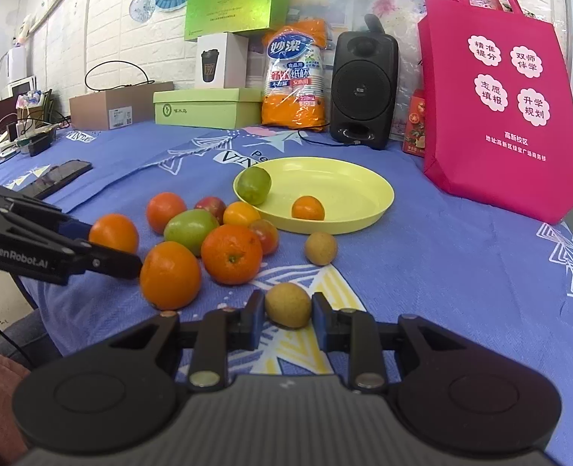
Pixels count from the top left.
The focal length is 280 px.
Find the distance between the point at x=439, y=97 and the camera. Roughly is fine. Answer: About 347 millimetres.
What is the distance between the camera and the point at x=262, y=132? Roughly is fine. Answer: About 575 millimetres.
Estimate the distance that separates the point at x=493, y=331 and the point at x=262, y=132. Roughly is fine. Answer: About 547 millimetres.
How far from the camera would you say the point at x=425, y=333 is? Roughly is fine. Answer: About 79 millimetres.
Depth reading at the point at x=380, y=407? Roughly is fine. Answer: About 48 millimetres.
